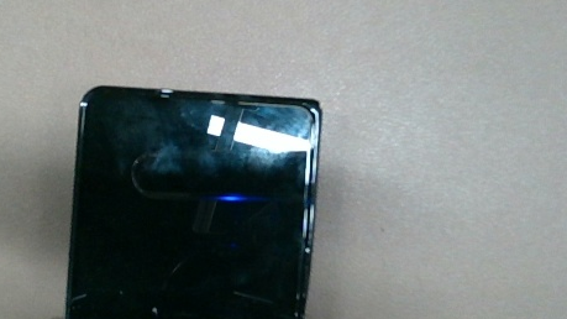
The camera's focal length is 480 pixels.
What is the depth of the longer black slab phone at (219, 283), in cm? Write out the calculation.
Actual size ≈ 6.4 cm
Edges: (69, 273), (306, 290)
Apparent size = √((306 - 69)² + (290 - 273)²) = 238 px
Distance = focal length · actual size / apparent size = 480 · 6.4 / 238 = 12.9 cm
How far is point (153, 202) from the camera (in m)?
0.127
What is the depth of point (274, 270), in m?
0.127
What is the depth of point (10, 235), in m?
0.155
